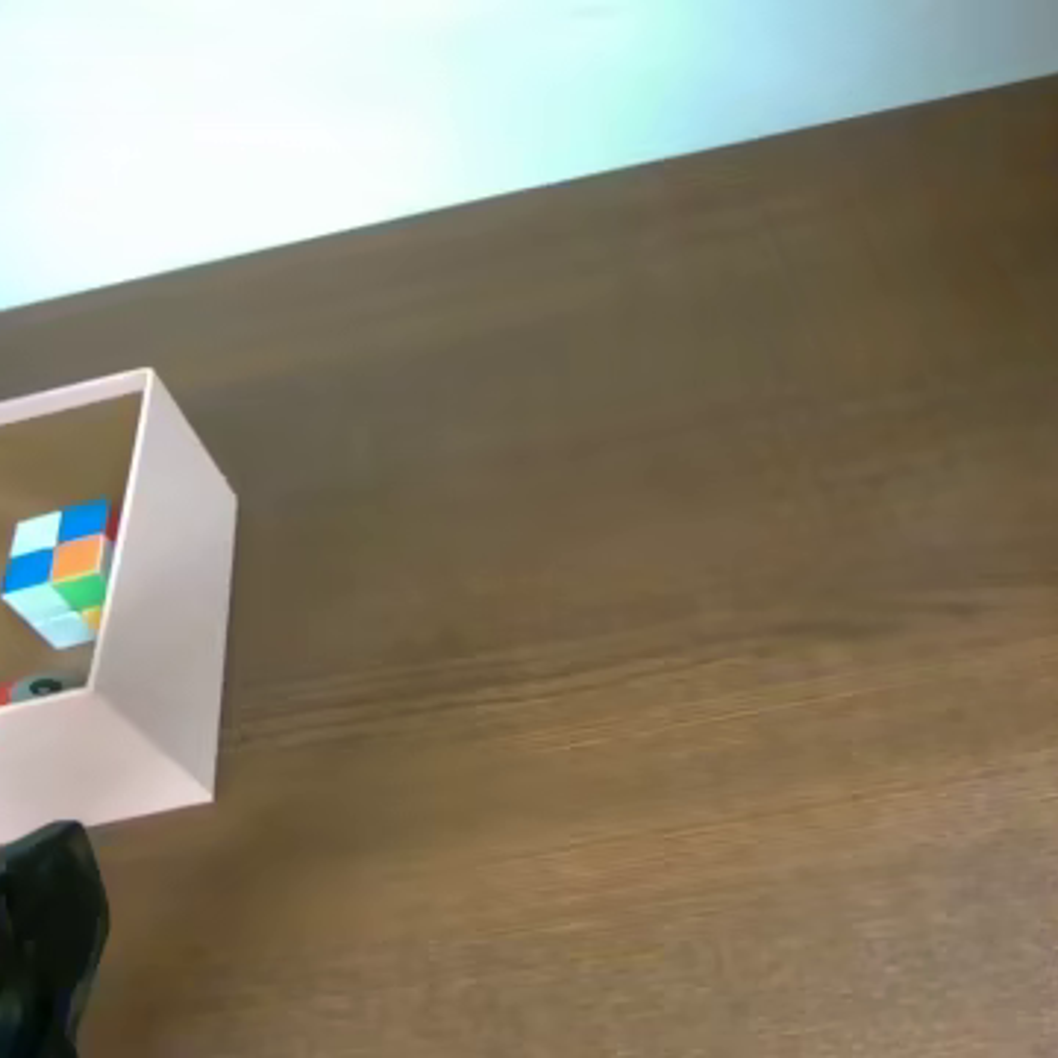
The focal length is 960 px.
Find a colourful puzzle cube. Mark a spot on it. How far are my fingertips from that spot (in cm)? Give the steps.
Where the fingertips would meet: pixel (559, 875), depth ≈ 9.5 cm
Colourful puzzle cube: pixel (57, 574), depth ≈ 46.2 cm
Ahead = object depth - fingertip depth = 46.2 - 9.5 = 36.7 cm
Right of the fingertips ≈ -24.5 cm
Down from the fingertips ≈ -1.1 cm
Total distance = sqrt(ahead^2 + right^2 + down^2) = sqrt(36.7^2 + (-24.5)^2 + (-1.1)^2) = 44.1 cm
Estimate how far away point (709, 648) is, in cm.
43.9
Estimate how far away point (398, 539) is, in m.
0.51
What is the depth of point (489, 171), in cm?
69.4
